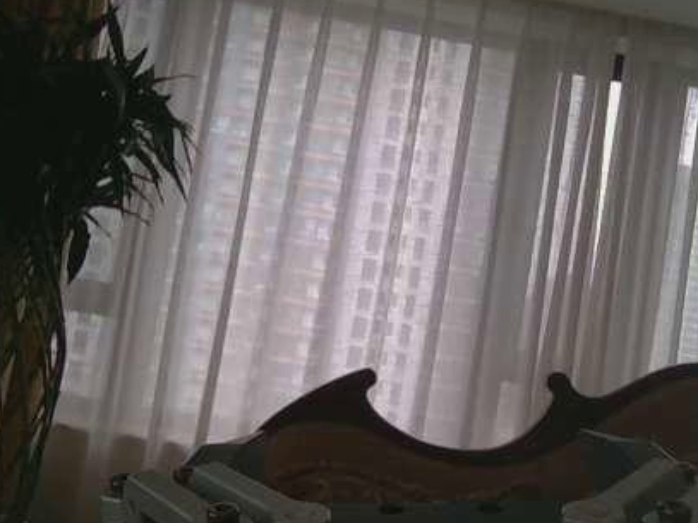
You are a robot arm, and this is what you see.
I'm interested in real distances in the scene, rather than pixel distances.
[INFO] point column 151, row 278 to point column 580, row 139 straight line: 1.68 m
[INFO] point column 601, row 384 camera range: 2.43 m
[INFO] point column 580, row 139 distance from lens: 2.54 m
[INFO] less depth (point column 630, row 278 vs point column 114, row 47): Point column 114, row 47
